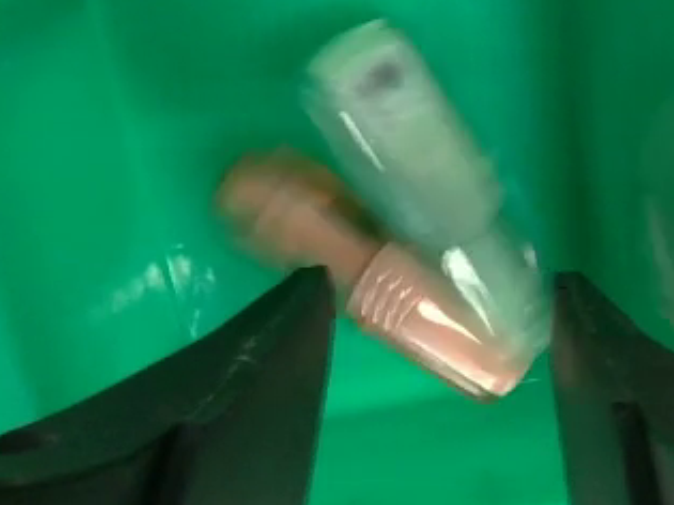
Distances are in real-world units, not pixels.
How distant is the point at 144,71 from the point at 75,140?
0.092ft

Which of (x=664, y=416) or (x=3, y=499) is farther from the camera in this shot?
(x=664, y=416)

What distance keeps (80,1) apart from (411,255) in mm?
82

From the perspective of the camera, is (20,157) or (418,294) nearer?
(20,157)

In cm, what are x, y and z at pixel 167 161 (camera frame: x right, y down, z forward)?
(-3.6, -2.0, 18.8)

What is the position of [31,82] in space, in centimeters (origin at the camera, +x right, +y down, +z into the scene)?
(-4.8, -2.7, 14.0)

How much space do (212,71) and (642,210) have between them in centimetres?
9.3

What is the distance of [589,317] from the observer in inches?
4.41

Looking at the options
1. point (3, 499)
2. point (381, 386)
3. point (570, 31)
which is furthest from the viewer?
point (381, 386)

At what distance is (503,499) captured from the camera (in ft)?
0.622

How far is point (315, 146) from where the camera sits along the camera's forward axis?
187 millimetres

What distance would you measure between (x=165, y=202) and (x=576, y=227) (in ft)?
0.311

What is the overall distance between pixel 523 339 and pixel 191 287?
77mm

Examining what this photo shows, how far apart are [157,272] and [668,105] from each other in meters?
0.118

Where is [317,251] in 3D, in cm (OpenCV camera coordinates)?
(-0.4, 0.0, 18.0)

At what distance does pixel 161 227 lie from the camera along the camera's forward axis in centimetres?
19.4

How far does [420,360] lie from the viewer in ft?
0.601

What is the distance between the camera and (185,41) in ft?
0.581

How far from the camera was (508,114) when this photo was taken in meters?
0.185

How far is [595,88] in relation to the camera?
16.8 cm

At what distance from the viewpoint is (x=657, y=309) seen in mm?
153

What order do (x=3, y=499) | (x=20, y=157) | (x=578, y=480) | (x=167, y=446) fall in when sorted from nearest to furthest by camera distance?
(x=3, y=499) < (x=167, y=446) < (x=578, y=480) < (x=20, y=157)

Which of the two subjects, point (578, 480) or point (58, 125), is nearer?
point (578, 480)
